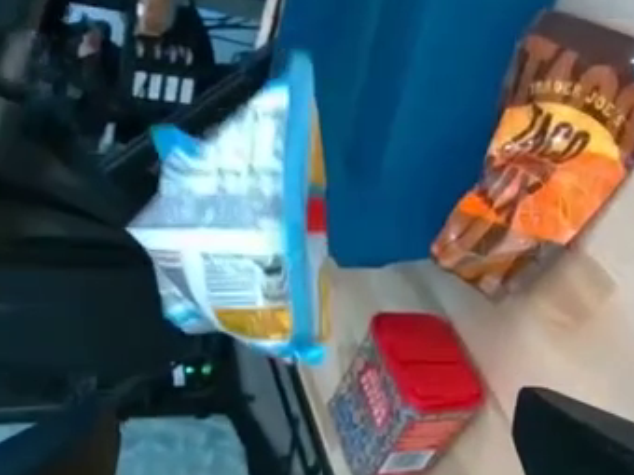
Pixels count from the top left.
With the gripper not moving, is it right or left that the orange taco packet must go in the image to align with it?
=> Left
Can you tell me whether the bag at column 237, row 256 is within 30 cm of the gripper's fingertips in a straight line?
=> Yes
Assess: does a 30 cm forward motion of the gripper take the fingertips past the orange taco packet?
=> Yes
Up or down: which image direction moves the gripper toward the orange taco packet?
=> Up
